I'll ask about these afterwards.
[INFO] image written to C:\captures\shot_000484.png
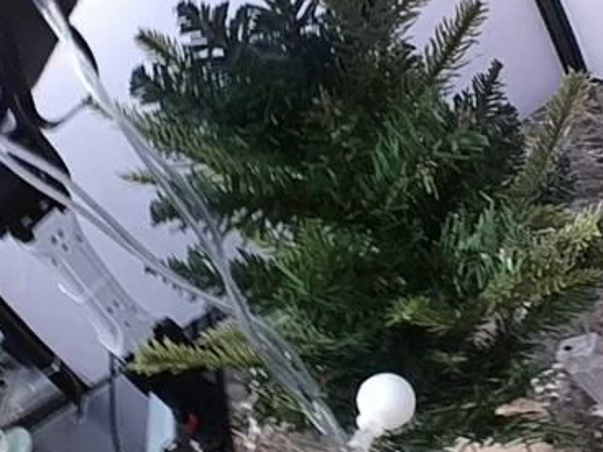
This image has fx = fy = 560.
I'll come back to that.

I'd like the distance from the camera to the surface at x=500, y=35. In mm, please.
The surface at x=500, y=35 sits about 826 mm away.
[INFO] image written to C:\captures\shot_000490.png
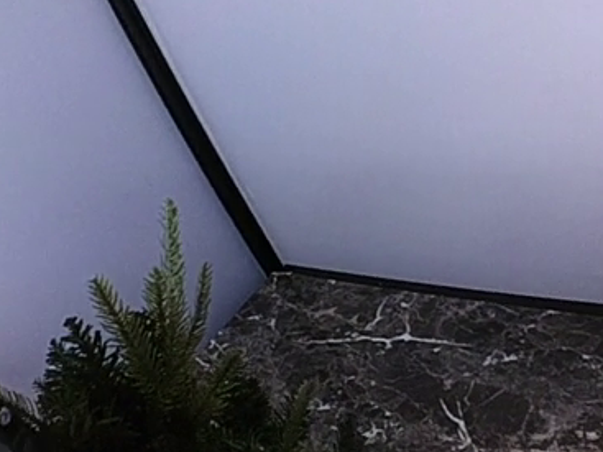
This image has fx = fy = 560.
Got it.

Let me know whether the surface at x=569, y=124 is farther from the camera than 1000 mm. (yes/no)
no
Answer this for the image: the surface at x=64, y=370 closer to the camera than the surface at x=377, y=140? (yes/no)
yes
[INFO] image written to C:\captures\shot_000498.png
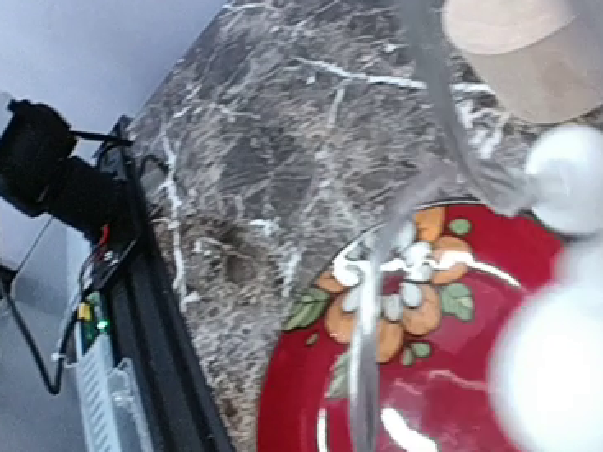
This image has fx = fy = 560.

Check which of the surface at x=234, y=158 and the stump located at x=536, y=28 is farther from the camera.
The farther one is the surface at x=234, y=158.
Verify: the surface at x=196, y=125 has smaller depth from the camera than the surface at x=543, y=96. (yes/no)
no
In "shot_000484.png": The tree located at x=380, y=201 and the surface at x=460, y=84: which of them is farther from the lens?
The surface at x=460, y=84, by depth.
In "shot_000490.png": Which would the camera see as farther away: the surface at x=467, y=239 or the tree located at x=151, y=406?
The surface at x=467, y=239, it's more distant.
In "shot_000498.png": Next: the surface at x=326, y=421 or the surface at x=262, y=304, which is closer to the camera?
The nearer one is the surface at x=326, y=421.
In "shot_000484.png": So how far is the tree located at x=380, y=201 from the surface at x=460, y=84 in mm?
Straight line: 678 mm.
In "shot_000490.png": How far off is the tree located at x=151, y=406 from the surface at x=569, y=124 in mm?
480 mm
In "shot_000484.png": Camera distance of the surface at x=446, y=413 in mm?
It's roughly 218 mm from the lens.
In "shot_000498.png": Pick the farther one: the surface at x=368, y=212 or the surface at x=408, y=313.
The surface at x=368, y=212 is further away.
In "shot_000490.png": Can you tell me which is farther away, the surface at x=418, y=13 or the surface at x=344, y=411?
The surface at x=344, y=411, by depth.
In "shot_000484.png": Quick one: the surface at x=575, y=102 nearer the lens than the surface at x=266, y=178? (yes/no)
yes
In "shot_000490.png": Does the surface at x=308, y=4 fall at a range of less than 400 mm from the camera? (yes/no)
no
